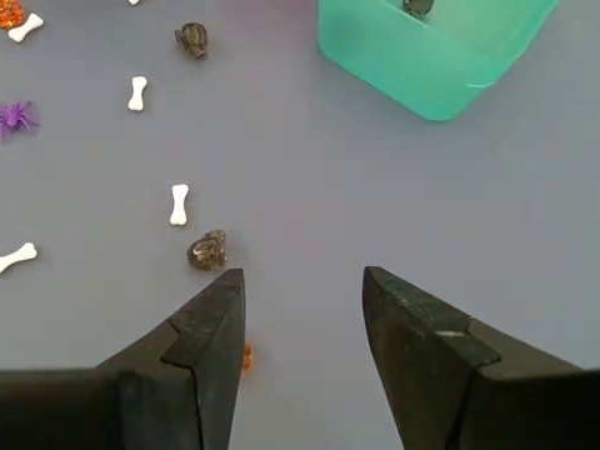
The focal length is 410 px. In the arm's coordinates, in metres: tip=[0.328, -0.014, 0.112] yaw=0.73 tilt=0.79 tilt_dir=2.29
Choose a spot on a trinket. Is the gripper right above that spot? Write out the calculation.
Trinket: pixel (208, 249)
Going straight down, the gripper lands at: (280, 350)
Error right in the picture ≈ -0.039 m
Error up in the picture ≈ 0.051 m
Picture right, in the arm's axes = (cos(yaw), sin(yaw)) = (cos(0.73), sin(0.73)) = (0.745, 0.667)
Picture up, in the arm's axes = (-sin(yaw), cos(yaw)) = (-0.667, 0.745)
Move = error right × picture right + error up × picture up = -0.039 × (0.745, 0.667) + 0.051 × (-0.667, 0.745) = (-0.063, 0.012) m
New position = tip + move = (0.328, -0.014) + (-0.063, 0.012) = (0.265, -0.002) m
Distance to move = √((-0.063)² + 0.012²) = 0.064 m
Lined up (within 0.02 m)? 0.064 ≥ 0.02, so no
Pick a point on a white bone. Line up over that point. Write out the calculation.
White bone: pixel (24, 254)
Going straight down, the gripper lands at: (280, 350)
Error right in the picture ≈ -0.141 m
Error up in the picture ≈ 0.050 m
Picture right, in the arm's axes = (cos(yaw), sin(yaw)) = (cos(0.73), sin(0.73)) = (0.745, 0.667)
Picture up, in the arm's axes = (-sin(yaw), cos(yaw)) = (-0.667, 0.745)
Move = error right × picture right + error up × picture up = -0.141 × (0.745, 0.667) + 0.050 × (-0.667, 0.745) = (-0.138, -0.057) m
New position = tip + move = (0.328, -0.014) + (-0.138, -0.057) = (0.190, -0.071) m
Distance to move = √((-0.138)² + (-0.057)²) = 0.149 m
Already lined up (within 0.02 m)? 0.149 ≥ 0.02, so no
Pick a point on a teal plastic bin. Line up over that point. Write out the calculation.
Teal plastic bin: pixel (430, 60)
Going straight down, the gripper lands at: (280, 350)
Error right in the picture ≈ 0.084 m
Error up in the picture ≈ 0.149 m
Picture right, in the arm's axes = (cos(yaw), sin(yaw)) = (cos(0.73), sin(0.73)) = (0.745, 0.667)
Picture up, in the arm's axes = (-sin(yaw), cos(yaw)) = (-0.667, 0.745)
Move = error right × picture right + error up × picture up = 0.084 × (0.745, 0.667) + 0.149 × (-0.667, 0.745) = (-0.037, 0.167) m
New position = tip + move = (0.328, -0.014) + (-0.037, 0.167) = (0.291, 0.153) m
Distance to move = √((-0.037)² + 0.167²) = 0.171 m
Already lined up (within 0.02 m)? 0.171 ≥ 0.02, so no
